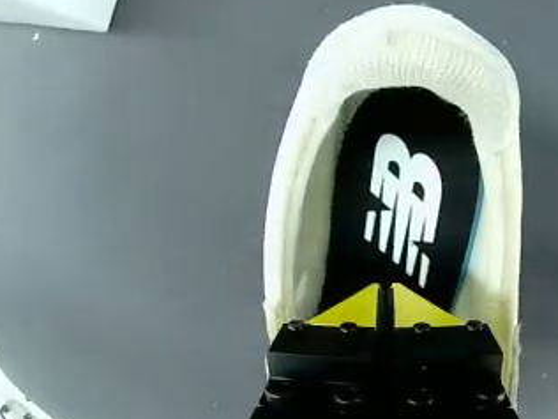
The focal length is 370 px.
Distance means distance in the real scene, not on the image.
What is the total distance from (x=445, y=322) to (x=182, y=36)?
18.8 cm

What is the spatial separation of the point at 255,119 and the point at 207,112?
28 mm

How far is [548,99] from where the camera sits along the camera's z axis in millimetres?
147

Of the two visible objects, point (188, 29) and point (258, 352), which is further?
point (258, 352)

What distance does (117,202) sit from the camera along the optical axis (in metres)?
0.221

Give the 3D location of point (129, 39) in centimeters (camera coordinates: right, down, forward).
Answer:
(-9.7, -9.5, 19.9)

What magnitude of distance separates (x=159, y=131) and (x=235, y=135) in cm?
4.8

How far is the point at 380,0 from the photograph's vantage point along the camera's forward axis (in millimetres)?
159

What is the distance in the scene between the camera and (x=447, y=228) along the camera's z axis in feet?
0.389

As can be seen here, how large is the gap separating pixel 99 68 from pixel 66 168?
0.071m

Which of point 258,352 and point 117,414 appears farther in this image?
point 117,414

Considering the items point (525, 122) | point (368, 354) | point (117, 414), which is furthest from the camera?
point (117, 414)

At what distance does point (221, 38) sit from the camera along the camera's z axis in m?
0.184

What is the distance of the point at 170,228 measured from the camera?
213mm

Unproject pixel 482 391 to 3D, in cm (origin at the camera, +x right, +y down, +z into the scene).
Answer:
(3.9, 4.1, 6.4)

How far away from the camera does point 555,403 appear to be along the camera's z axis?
0.180 m

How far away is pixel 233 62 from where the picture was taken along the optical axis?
0.184 meters
